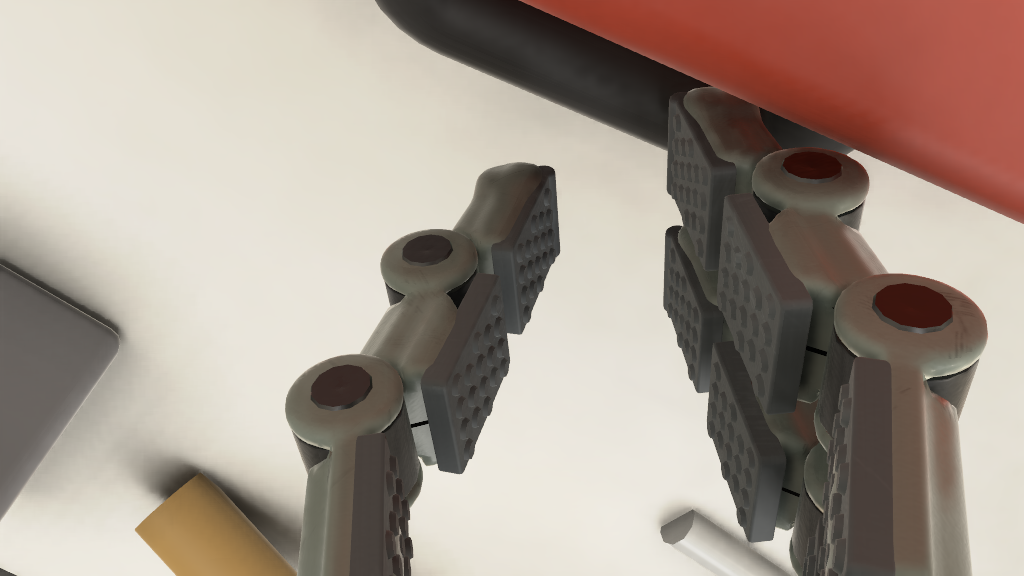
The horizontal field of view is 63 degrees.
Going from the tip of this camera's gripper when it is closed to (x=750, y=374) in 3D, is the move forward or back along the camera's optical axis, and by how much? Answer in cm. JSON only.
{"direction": "back", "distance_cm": 3.8}

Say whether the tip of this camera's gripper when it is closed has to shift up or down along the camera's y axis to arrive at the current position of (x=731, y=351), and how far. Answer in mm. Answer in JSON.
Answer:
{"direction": "down", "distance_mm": 19}

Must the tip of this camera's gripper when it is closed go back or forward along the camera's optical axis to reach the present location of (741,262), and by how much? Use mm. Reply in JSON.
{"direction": "back", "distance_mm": 42}

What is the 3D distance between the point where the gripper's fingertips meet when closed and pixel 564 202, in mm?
71

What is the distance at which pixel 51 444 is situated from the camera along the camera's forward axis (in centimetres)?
22.7

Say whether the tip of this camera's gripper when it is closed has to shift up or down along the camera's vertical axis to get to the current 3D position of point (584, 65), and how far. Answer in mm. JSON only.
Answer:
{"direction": "up", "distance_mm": 30}

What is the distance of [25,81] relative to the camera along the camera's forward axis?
0.209 meters

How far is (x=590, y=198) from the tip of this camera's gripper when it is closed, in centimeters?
6.9

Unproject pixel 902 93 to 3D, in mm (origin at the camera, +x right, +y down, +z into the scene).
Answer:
(43, -22, 92)

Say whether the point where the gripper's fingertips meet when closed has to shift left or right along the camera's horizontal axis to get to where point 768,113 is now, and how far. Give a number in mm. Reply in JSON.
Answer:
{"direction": "right", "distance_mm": 30}

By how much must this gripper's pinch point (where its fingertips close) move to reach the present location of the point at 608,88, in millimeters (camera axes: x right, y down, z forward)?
(0, -26, 7)

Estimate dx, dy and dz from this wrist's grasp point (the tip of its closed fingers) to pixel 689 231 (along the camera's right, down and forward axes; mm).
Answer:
(11, 1, -11)

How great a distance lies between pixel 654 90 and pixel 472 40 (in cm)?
3.4

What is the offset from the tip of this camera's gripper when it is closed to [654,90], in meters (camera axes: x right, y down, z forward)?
(0.009, -0.026, 0.007)

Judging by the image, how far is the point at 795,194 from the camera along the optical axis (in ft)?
0.352

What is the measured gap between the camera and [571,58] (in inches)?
5.86

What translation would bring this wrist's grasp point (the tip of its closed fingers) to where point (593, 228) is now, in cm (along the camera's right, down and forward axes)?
(0.4, -0.6, 7.4)

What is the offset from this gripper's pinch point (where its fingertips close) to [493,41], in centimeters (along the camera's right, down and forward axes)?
(-2.0, -3.4, 0.4)
